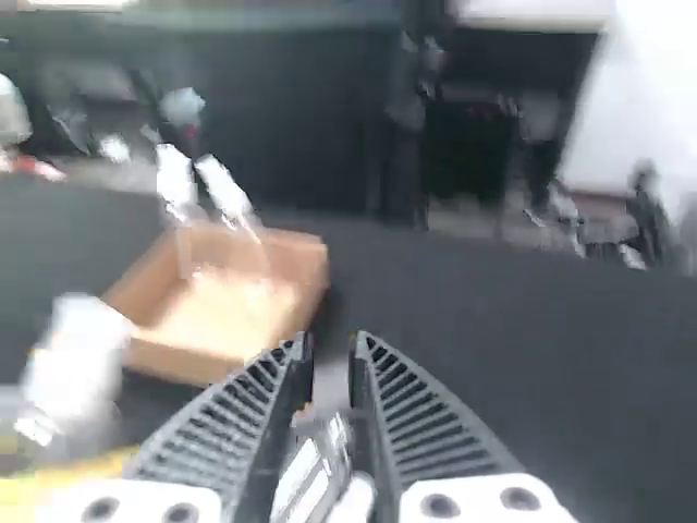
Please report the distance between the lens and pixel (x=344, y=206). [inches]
Estimated at 32.4 inches.
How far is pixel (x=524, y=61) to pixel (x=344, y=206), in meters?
Close to 0.849 meters.
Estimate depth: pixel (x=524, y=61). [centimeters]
135.3 centimeters, roughly.
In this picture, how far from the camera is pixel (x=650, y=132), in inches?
53.3 inches, roughly.
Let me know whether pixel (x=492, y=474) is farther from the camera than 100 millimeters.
no
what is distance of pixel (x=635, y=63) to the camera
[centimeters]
It's 128.8 centimeters away.
